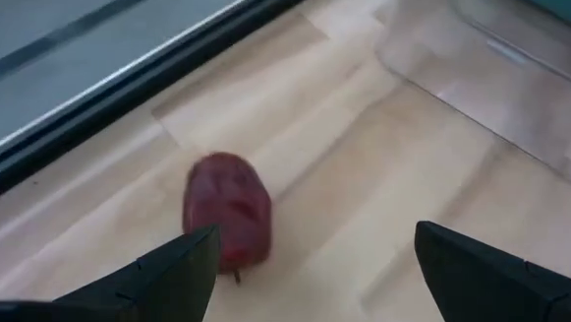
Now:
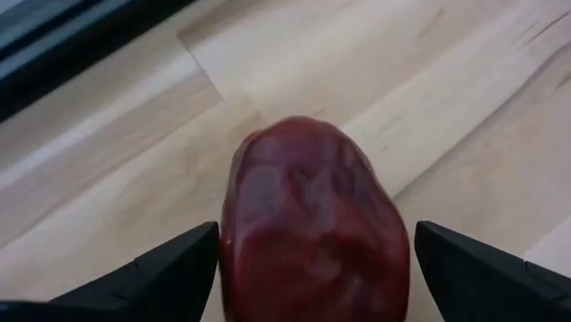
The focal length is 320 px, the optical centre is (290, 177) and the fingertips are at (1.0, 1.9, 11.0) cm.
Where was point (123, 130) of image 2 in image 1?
[119, 169]
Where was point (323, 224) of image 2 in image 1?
[229, 197]
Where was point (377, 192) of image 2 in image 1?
[257, 183]
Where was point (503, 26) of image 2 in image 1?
[335, 98]
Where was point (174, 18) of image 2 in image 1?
[148, 102]
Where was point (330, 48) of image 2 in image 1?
[241, 115]
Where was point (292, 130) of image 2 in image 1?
[213, 158]
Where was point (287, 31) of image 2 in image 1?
[216, 106]
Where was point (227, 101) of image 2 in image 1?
[182, 148]
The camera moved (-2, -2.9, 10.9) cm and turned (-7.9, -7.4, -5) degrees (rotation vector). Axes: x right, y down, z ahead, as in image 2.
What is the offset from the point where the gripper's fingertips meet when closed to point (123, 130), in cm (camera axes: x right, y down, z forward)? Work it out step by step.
In image 1: (119, 169)
Lens distortion: small
Without the rotation = (119, 169) rotated by (7.9, 7.4, 5) degrees = (170, 114)
Shift in x = 170 − 123 = 47 px
Pixels from centre = 170 − 290 = -120 px
Depth = (focal length × move right − pixels from centre × move ahead) ÷ shift = (320 × (-2) − (-120) × 10.9) ÷ 47 = (-640 − (-1308)) ÷ 47 = 668 ÷ 47 = 14.2 cm
Right of the camera = (x − centre x) × depth ÷ focal length = (123 − 290) × 14.2 ÷ 320 = -7.4 cm
Down from the camera = (y − centre y) × depth ÷ focal length = (130 − 177) × 14.2 ÷ 320 = -2.1 cm
From the fingertips = (right, down, depth) − fingertips = (-7.4, -2.1, 14.2) − (1.0, 1.9, 11.0) = (-8.4, -4.0, 3.2) cm
Is that point where the fingertips would close? no
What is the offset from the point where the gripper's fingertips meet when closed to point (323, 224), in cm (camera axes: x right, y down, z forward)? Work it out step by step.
In image 1: (229, 197)
Lens distortion: small
Without the rotation = (229, 197) rotated by (7.9, 7.4, 5) degrees = (271, 149)
Shift in y = 149 − 224 = -75 px
Pixels from centre = 149 − 177 = -28 px
Depth = (focal length × move down − pixels from centre × move ahead) ÷ shift = (320 × (-2.9) − (-28) × 10.9) ÷ (-75) = (-928 − (-305.2)) ÷ (-75) = -622.8 ÷ (-75) = 8.3 cm
Right of the camera = (x − centre x) × depth ÷ focal length = (323 − 290) × 8.3 ÷ 320 = 0.9 cm
Down from the camera = (y − centre y) × depth ÷ focal length = (224 − 177) × 8.3 ÷ 320 = 1.2 cm
From the fingertips = (right, down, depth) − fingertips = (0.9, 1.2, 8.3) − (1.0, 1.9, 11.0) = (-0.1, -0.7, -2.7) cm
Is that point where the fingertips would close? maybe
